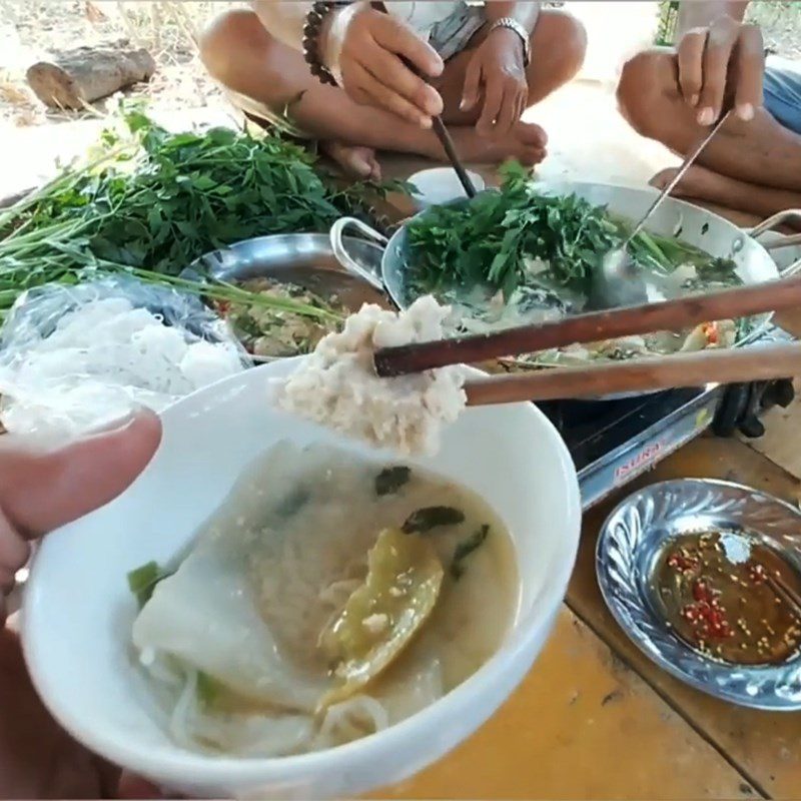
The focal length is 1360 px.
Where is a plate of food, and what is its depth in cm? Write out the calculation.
Location: (290, 289)
Endpoints: (184, 273), (382, 293)
Size in the image = √((382 − 184)² + (293 − 273)²) = 199 px
Real size ≈ 18.2 cm
Depth = focal length × real size ÷ size in the image = 1360 × 18.2 ÷ 199 = 124.4 cm
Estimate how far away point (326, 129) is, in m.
1.591
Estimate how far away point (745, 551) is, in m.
0.953
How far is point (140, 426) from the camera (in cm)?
79.9
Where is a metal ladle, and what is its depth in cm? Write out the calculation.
Location: (619, 259)
Endpoints: (601, 309), (727, 111)
Size in the image = √((727 − 601)² + (309 − 111)²) = 235 px
Real size ≈ 20.9 cm
Depth = focal length × real size ÷ size in the image = 1360 × 20.9 ÷ 235 = 121.0 cm
